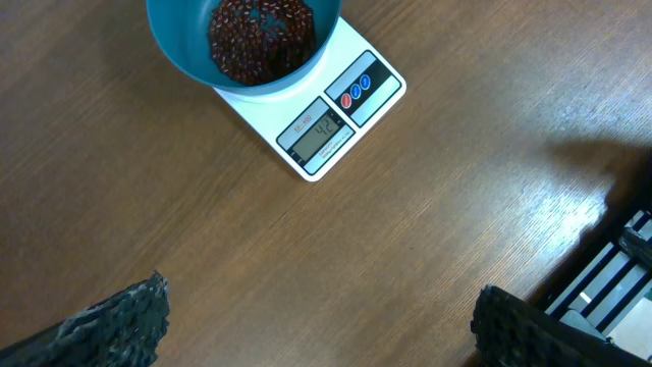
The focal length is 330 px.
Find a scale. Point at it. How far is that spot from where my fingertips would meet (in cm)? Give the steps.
Where the fingertips would meet: pixel (323, 301), depth ≈ 9.5 cm
Scale: pixel (313, 118), depth ≈ 35.3 cm
Forward = object depth - fingertip depth = 35.3 - 9.5 = 25.8 cm
Right of the fingertips ≈ -1.4 cm
Down from the fingertips ≈ -10.3 cm
Straight-line distance = sqrt(forward^2 + right^2 + down^2) = sqrt(25.8^2 + (-1.4)^2 + (-10.3)^2) = 27.8 cm
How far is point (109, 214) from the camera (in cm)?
36.8
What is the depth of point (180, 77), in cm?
38.1
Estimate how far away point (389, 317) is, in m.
0.353
